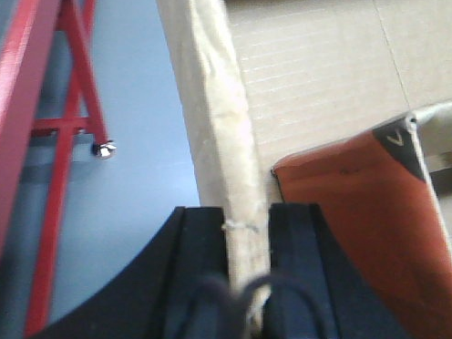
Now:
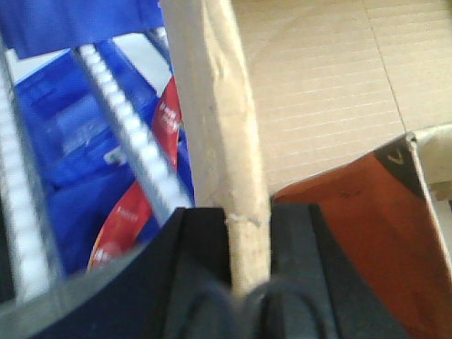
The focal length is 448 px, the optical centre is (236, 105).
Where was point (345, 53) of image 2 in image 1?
[343, 16]
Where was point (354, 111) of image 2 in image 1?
[352, 77]
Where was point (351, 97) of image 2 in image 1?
[349, 62]
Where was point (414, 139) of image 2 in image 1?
[413, 120]
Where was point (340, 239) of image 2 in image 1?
[339, 212]
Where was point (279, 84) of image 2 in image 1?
[275, 52]
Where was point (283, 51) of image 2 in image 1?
[279, 17]
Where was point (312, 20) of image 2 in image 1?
out of view
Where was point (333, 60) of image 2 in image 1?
[330, 24]
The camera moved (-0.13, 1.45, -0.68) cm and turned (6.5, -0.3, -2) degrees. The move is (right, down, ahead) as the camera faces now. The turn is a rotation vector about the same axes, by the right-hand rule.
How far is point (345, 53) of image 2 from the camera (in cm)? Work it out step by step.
In image 1: (343, 16)
Lens distortion: small
Without the rotation = (343, 16) rotated by (-6.5, 0.3, 2) degrees = (346, 72)
Disparity in y = 72 - 53 = 19 px
Pixels from centre = 72 - 105 = -33 px
Depth = (focal length * move down - pixels from centre * move ahead) / disparity = (448 * 1.45 - (-33) * (-0.68)) / 19 = (649.6 - 22.44) / 19 = 627.16 / 19 = 33.0 cm
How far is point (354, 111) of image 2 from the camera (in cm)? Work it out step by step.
In image 1: (352, 77)
Lens distortion: small
Without the rotation = (352, 77) rotated by (-6.5, 0.3, 2) degrees = (355, 132)
Disparity in y = 132 - 111 = 21 px
Pixels from centre = 132 - 105 = 27 px
Depth = (focal length * move down - pixels from centre * move ahead) / disparity = (448 * 1.45 - 27 * (-0.68)) / 21 = (649.6 - (-18.36)) / 21 = 667.96 / 21 = 31.8 cm
